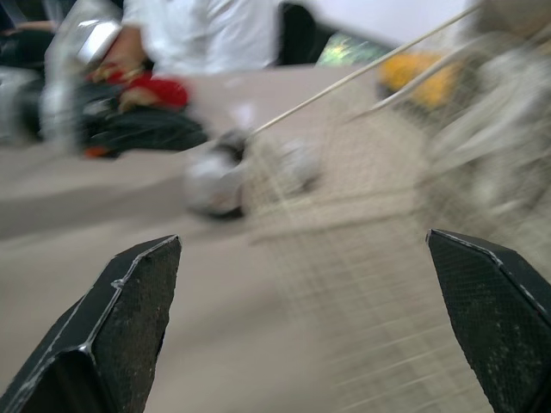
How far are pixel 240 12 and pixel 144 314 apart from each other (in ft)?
2.826

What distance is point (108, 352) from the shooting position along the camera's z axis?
0.060 meters

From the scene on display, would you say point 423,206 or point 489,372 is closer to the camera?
point 489,372

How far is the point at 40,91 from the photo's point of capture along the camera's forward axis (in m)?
0.262

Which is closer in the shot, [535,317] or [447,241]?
[535,317]

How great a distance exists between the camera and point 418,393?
0.196m

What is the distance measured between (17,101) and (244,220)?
204mm

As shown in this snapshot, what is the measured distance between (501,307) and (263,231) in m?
0.241

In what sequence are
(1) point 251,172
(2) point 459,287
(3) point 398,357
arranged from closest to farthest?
(2) point 459,287
(3) point 398,357
(1) point 251,172

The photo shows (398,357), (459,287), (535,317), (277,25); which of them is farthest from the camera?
(277,25)

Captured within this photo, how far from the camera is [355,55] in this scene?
798 millimetres

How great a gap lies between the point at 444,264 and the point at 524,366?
0.034 metres

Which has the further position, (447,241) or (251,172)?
(251,172)

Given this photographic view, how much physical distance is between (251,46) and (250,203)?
0.616 m

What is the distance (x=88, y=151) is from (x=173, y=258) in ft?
0.755

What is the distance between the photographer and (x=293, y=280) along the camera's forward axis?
261mm

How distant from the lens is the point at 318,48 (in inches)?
32.58

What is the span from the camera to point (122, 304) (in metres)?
0.065

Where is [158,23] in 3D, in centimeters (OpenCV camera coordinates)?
(-28.9, -45.7, 82.0)

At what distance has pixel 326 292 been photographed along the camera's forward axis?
0.254m

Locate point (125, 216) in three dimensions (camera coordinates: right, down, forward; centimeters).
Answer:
(-13.7, 0.7, 30.4)

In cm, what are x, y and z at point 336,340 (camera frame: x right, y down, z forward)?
(4.0, 8.8, 22.3)

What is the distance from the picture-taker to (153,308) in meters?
0.080
